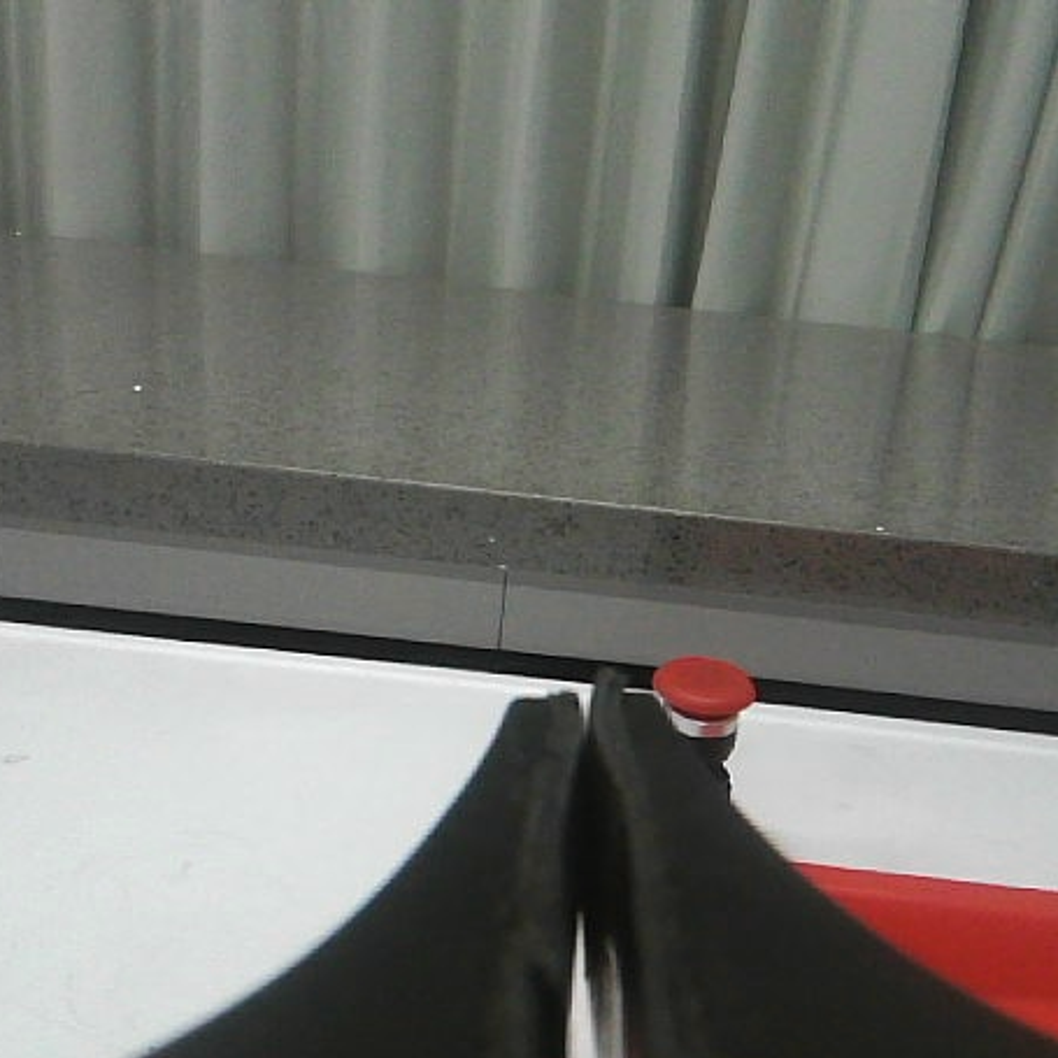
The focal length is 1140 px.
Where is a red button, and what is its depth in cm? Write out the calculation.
Location: (701, 687)
Edges: (654, 687), (754, 687)
Apparent span = 754 − 654 = 100 px
Real span ≈ 3.7 cm
Depth = focal length × real span ÷ apparent span = 1140 × 3.7 ÷ 100 = 42.2 cm
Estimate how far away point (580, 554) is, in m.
0.550
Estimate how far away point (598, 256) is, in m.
1.125
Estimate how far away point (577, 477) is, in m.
0.574
